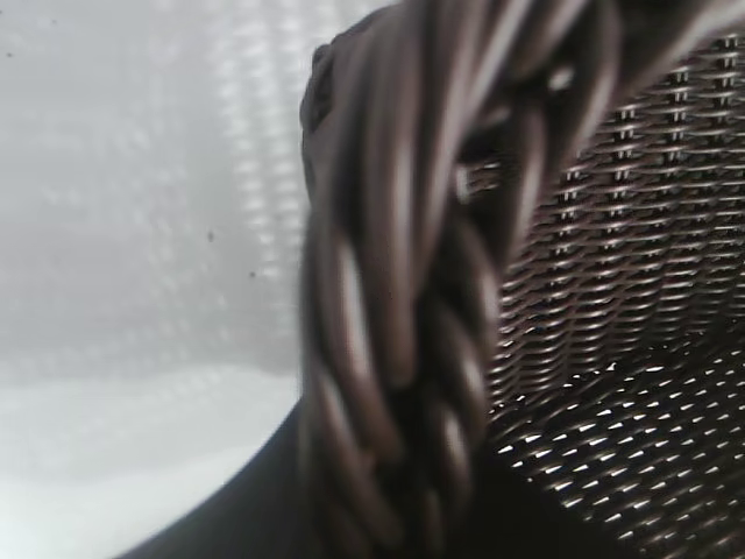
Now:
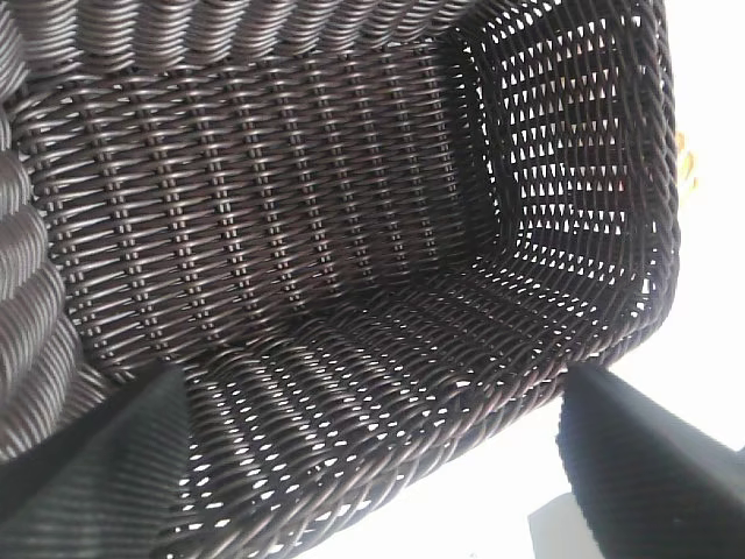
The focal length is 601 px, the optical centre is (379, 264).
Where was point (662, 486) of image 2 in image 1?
on the gripper
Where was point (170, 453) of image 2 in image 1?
on the gripper
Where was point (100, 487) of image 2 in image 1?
on the gripper
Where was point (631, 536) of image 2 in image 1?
on the gripper
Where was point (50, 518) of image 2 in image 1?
on the gripper
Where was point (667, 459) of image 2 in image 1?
on the gripper
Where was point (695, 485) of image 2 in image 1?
on the gripper
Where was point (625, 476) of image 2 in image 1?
on the gripper
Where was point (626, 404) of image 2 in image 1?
on the gripper
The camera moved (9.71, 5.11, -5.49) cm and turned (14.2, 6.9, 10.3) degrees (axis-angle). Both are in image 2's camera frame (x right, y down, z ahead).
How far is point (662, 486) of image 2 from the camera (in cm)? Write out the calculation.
In image 1: it moves with the camera, so can't triangulate
Estimated depth ≈ 9.3 cm
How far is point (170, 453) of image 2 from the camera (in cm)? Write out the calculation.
In image 1: it moves with the camera, so can't triangulate
Estimated depth ≈ 10.8 cm
